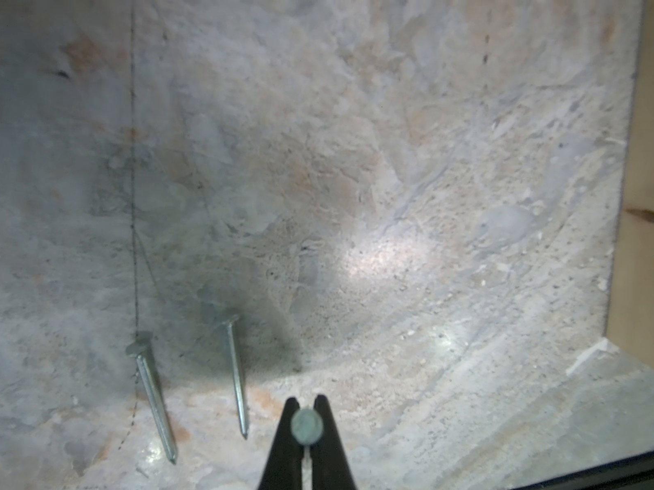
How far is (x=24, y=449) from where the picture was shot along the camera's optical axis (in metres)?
0.097

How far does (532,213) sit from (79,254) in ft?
0.493

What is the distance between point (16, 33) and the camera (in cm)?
6.0

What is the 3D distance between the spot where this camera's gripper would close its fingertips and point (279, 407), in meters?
0.025

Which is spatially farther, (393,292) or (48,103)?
(393,292)

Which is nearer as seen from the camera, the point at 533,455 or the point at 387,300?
the point at 387,300

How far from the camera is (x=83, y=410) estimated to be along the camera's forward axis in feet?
0.316

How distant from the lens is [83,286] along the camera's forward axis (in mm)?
82

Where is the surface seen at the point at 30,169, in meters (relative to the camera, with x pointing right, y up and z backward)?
(-0.081, 0.019, -0.069)

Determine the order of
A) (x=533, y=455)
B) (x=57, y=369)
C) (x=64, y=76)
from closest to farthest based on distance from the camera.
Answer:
(x=64, y=76)
(x=57, y=369)
(x=533, y=455)

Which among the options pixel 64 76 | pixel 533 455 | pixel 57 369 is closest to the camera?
pixel 64 76

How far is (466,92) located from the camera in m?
0.085

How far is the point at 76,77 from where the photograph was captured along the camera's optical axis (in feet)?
0.213

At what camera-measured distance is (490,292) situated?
11.1cm

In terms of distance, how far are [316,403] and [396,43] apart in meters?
0.102

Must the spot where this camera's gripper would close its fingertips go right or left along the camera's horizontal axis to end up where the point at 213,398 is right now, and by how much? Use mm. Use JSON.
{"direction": "left", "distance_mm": 38}

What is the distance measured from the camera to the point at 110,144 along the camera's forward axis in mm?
71

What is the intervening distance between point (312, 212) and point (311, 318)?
0.123ft

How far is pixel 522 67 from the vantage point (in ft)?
0.280

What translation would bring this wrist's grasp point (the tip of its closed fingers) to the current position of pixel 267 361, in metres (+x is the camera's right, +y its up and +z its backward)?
(-0.016, 0.010, -0.010)

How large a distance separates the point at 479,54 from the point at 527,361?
4.68 inches

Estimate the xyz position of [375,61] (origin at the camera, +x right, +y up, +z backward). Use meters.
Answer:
(0.013, 0.047, -0.077)

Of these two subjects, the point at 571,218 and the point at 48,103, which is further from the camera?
the point at 571,218

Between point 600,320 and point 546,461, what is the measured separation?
0.087 metres

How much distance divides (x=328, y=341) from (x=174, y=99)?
0.292 feet

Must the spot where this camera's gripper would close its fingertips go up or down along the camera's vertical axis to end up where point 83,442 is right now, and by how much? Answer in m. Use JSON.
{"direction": "down", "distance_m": 0.022}

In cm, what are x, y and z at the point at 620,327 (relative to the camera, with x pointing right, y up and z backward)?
(12.0, -3.2, -12.2)
